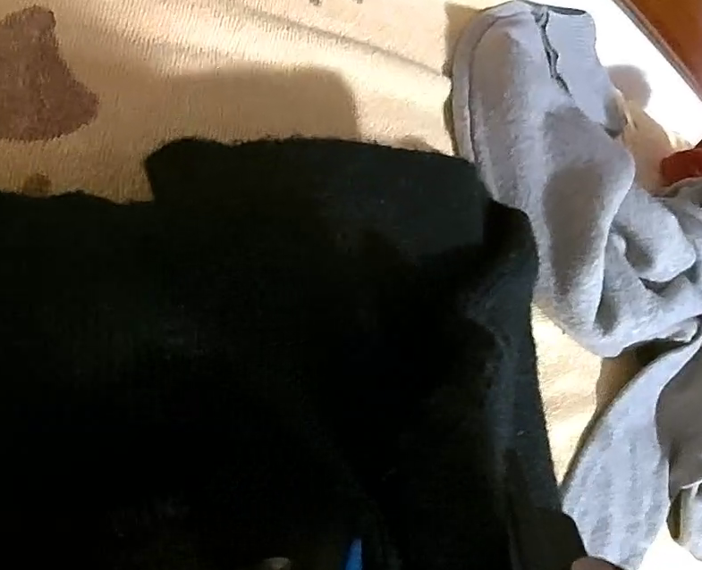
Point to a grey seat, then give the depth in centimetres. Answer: I can't tell, because I don't see any grey seat.
I want to know how far the black garment at (130, 362) is from the camera. Use a full sentence. Answer: Looking through the camera, the black garment at (130, 362) is about 11.5 centimeters away.
Point to a grey garment. Answer: (631, 289)
